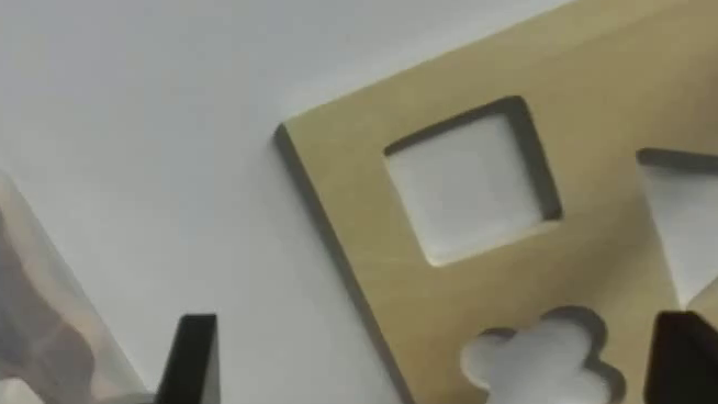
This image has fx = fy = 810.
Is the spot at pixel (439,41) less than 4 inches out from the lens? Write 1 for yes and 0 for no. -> 0
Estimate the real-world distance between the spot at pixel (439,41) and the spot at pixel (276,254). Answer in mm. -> Approximately 67 millimetres
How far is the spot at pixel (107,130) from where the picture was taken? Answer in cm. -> Approximately 19.5 centimetres
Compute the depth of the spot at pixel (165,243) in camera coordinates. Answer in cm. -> Approximately 20.7 centimetres
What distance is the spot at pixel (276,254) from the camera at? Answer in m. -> Approximately 0.209 metres
